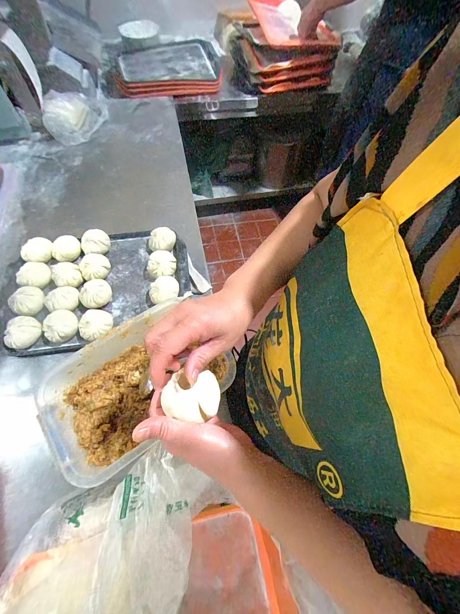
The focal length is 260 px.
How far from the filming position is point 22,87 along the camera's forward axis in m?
0.74

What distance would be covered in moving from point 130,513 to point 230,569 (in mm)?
191

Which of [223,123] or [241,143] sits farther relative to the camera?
[241,143]

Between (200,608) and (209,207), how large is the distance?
63.15 inches

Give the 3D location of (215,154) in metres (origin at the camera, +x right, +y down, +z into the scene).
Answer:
(-0.073, -0.771, 1.317)

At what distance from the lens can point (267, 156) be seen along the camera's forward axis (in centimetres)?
143.7

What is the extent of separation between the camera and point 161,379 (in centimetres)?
26.2

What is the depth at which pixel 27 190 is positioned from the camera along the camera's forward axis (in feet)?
2.48

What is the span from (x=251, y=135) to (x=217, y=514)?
146.9 cm

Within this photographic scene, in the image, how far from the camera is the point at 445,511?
0.14 metres

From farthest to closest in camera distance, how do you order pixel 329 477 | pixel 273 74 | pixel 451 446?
pixel 273 74, pixel 329 477, pixel 451 446

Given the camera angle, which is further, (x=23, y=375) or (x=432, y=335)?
(x=23, y=375)

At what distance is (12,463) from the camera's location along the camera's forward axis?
19.18 inches

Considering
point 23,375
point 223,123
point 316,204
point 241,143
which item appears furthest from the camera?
point 241,143

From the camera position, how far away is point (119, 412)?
1.436 ft

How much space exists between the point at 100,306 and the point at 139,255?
0.556 feet

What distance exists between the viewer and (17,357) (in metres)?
0.55

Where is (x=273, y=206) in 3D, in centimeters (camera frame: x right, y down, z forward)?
(29.3, -68.1, 176.9)

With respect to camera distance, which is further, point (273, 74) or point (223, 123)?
point (223, 123)

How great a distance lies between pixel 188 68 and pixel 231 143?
1.108ft

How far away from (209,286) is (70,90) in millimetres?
887

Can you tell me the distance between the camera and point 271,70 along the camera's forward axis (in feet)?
3.32

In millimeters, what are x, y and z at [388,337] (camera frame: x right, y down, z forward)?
(114, 22, 187)
